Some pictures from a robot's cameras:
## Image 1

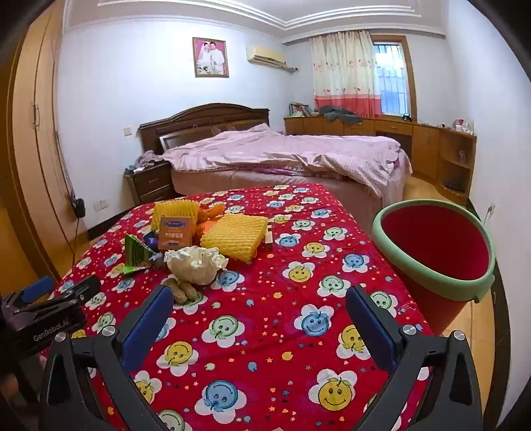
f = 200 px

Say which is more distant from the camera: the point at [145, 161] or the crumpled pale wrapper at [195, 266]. Of the pair the point at [145, 161] and the crumpled pale wrapper at [195, 266], the one farther out is the point at [145, 161].
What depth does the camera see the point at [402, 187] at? The z-distance from the camera to the point at [402, 187] is 121 centimetres.
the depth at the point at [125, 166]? The estimated depth of the point at [125, 166] from the camera is 177 centimetres.
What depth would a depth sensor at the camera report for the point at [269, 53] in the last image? In camera coordinates, the point at [269, 53] in the last image has a depth of 250 centimetres.
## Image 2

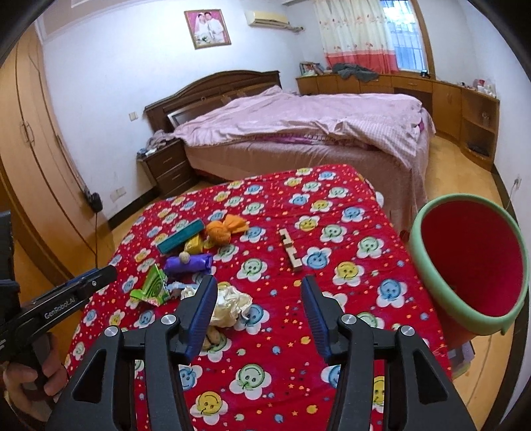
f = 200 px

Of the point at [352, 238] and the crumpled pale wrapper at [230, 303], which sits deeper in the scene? In this photo, of the point at [352, 238] and the crumpled pale wrapper at [230, 303], the more distant one is the point at [352, 238].
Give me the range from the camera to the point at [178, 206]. Measured from the camera, the point at [178, 206] is 48 centimetres away.
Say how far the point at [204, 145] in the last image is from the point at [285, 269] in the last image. A string stretched from the point at [204, 145] in the last image to the point at [285, 269] in the last image would measure 151 centimetres.
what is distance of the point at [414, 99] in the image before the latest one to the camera The point at [414, 99] in the image before the latest one sits 203 centimetres from the camera.
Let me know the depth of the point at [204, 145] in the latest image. In camera coordinates, the point at [204, 145] in the latest image has a depth of 150 centimetres.
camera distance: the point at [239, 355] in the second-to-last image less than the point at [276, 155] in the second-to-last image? Yes
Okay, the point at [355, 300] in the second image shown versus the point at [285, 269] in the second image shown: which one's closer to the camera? Of the point at [355, 300] in the second image shown and the point at [285, 269] in the second image shown, the shallower in depth is the point at [355, 300] in the second image shown.
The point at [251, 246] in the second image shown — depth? Along the camera's viewing axis, the point at [251, 246] in the second image shown is 30 centimetres out.
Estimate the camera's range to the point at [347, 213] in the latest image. The distance between the lens and the point at [347, 213] in the latest image is 30 centimetres.
